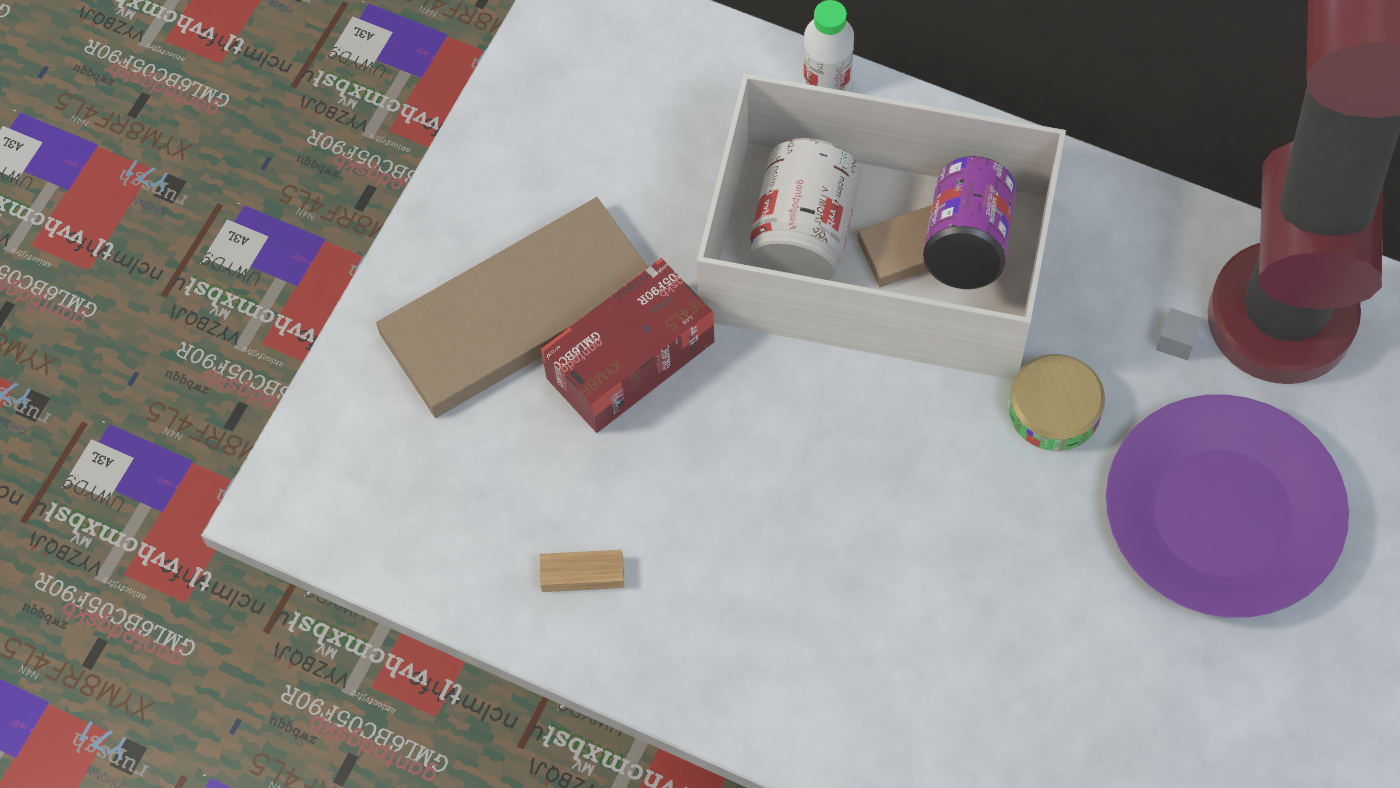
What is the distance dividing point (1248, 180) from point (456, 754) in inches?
46.37

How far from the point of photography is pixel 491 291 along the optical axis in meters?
2.278

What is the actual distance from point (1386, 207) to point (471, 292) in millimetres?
1150

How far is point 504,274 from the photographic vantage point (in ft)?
7.499

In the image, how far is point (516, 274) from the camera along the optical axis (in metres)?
2.285

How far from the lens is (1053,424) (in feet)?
7.219

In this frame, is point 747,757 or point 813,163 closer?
point 747,757

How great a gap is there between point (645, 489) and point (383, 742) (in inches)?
36.07

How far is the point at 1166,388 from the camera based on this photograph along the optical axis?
225.1 cm

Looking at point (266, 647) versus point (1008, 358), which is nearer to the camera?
point (1008, 358)

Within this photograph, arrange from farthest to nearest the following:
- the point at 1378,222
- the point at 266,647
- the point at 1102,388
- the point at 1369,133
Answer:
the point at 266,647
the point at 1102,388
the point at 1378,222
the point at 1369,133

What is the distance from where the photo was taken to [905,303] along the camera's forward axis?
2.168 metres

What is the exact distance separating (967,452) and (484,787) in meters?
0.996

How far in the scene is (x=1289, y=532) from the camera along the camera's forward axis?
2.185 m

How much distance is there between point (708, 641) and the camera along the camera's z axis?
2.158 metres

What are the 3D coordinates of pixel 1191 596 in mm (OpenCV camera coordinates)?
(431, 178, 2147)

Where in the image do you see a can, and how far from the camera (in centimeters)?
[1056, 402], 220.9 centimeters

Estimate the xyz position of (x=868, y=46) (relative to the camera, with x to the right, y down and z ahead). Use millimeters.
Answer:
(208, -428, 3016)
